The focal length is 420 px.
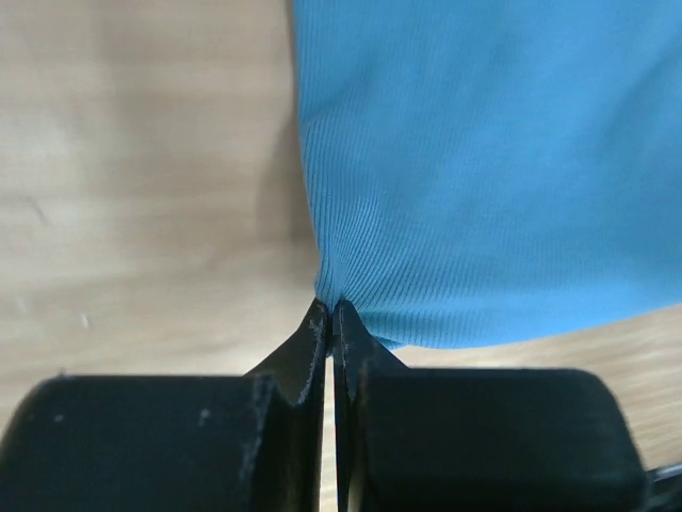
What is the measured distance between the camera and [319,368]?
0.293 ft

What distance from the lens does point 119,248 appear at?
0.150m

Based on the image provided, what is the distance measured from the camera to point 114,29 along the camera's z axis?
0.123 m

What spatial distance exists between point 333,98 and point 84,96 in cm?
7.8

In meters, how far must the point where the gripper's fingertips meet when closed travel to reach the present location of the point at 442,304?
0.041

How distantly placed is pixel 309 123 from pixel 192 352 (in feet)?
0.345

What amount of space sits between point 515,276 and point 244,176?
11.1 cm

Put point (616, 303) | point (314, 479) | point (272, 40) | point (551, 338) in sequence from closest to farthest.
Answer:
point (314, 479)
point (272, 40)
point (616, 303)
point (551, 338)

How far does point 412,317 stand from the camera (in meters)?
0.154

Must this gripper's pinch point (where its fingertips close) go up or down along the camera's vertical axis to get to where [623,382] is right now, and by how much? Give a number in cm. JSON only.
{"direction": "down", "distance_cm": 6.1}

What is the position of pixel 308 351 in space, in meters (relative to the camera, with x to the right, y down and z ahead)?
(-0.008, 0.021, 0.096)

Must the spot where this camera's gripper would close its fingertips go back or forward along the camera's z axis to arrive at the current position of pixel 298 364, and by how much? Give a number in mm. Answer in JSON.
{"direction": "back", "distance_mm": 61}

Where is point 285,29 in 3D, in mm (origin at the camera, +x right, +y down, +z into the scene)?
(-18, -74, 135)

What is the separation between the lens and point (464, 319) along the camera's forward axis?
0.160m

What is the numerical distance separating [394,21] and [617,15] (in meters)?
0.085

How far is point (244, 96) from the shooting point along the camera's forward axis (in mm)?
140

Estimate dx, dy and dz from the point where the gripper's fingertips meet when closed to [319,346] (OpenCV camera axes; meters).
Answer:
(-0.002, 0.003, -0.049)

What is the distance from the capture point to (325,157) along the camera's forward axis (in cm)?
14.6

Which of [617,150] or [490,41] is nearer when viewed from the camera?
[490,41]

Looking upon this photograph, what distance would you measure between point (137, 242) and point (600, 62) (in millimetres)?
186

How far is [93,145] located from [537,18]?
15.7cm

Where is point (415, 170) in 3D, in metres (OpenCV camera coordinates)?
(0.027, -0.032, 0.153)

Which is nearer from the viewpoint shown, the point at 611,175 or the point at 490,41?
the point at 490,41

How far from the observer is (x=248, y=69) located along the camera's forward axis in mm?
137

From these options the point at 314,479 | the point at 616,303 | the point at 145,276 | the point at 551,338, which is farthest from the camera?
the point at 551,338

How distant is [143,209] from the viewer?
0.480 feet

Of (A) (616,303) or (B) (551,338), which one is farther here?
(B) (551,338)
